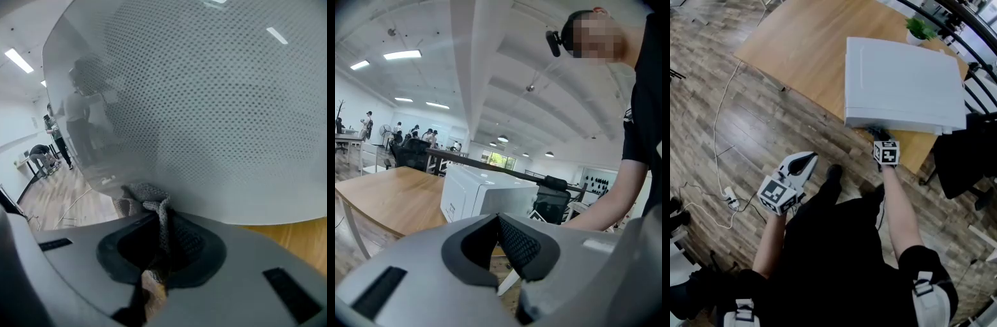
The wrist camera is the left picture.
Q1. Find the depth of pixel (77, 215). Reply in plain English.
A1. It's roughly 1.05 metres from the lens.

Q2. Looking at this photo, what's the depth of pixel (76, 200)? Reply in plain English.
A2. The depth is 1.27 metres.

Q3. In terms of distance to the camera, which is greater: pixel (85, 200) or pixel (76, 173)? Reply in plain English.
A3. Pixel (76, 173) lies farther out.

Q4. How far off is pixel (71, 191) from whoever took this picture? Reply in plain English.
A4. 1.46 metres, roughly.

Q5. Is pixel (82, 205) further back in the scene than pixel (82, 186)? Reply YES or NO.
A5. NO

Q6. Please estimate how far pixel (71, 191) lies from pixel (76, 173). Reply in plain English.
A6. 0.67 metres

